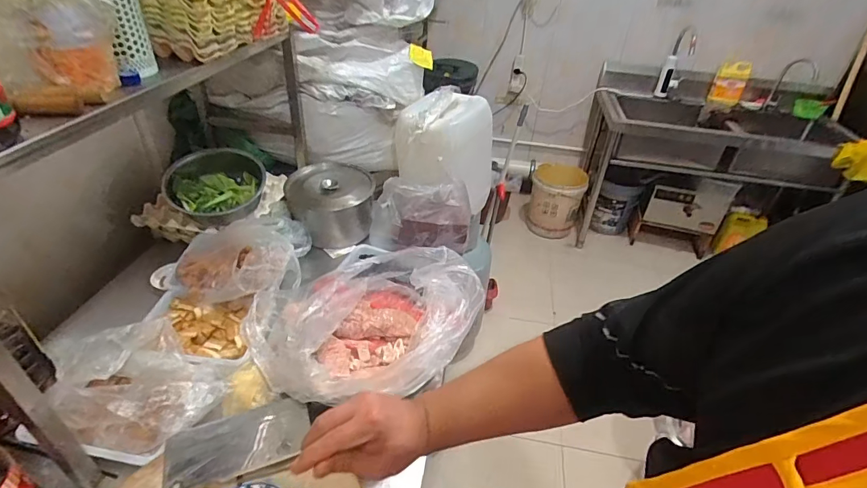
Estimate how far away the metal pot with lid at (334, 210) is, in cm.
123.4
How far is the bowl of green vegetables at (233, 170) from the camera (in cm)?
110.2
